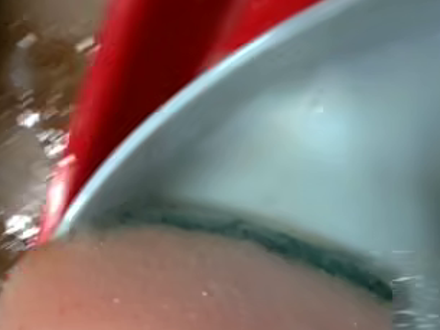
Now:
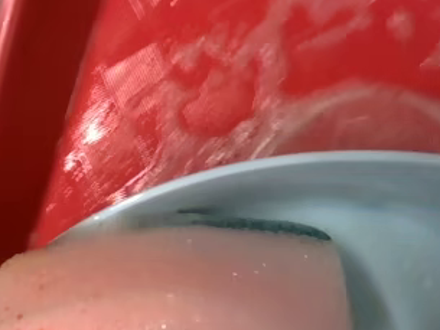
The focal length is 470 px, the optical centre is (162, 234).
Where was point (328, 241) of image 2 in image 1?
moved
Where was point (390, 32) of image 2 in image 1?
out of view
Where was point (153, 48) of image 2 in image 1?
out of view
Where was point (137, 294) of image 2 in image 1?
moved
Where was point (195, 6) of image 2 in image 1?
out of view
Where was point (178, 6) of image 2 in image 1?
out of view
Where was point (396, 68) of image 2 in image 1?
out of view
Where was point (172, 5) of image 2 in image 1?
out of view
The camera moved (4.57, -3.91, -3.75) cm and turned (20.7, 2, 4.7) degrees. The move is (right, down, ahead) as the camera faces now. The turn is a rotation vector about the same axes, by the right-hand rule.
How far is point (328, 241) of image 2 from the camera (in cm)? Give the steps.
Match in image 1: it moved, so can't triangulate
Estimated depth ≈ 8.9 cm
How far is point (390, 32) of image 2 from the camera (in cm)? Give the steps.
Match in image 1: out of view, so can't triangulate
Estimated depth ≈ 8.8 cm
